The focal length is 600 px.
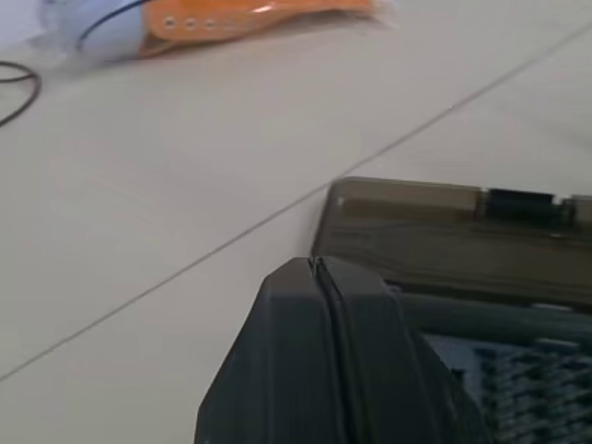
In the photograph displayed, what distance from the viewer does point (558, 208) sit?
306 mm

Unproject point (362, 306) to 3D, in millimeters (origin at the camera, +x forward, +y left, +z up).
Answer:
(73, -8, -10)

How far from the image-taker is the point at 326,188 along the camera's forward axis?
0.346 meters

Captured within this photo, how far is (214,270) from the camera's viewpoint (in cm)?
29.5

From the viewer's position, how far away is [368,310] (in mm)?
73

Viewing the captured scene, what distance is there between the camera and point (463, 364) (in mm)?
230

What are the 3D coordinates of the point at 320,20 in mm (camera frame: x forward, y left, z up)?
(551, -22, 186)

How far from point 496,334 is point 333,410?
194mm

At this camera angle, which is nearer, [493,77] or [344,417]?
[344,417]

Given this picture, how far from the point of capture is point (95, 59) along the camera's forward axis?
1.517 feet

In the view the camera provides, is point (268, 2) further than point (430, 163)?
Yes

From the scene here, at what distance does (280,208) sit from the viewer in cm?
33.3

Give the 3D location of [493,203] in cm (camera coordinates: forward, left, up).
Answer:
(31.1, -10.0, 0.9)

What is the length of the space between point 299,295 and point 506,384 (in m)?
0.175

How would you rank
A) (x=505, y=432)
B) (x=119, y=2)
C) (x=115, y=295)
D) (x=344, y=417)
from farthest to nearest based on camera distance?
(x=119, y=2)
(x=115, y=295)
(x=505, y=432)
(x=344, y=417)

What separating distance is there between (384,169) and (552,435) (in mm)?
186

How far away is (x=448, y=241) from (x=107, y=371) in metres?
0.171

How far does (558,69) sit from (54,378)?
39.9cm

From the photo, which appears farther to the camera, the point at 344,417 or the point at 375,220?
the point at 375,220

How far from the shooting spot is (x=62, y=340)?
26.3cm

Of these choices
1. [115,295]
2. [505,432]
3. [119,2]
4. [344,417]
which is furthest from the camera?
[119,2]

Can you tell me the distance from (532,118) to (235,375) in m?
0.373

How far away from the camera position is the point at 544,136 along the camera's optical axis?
0.377 m
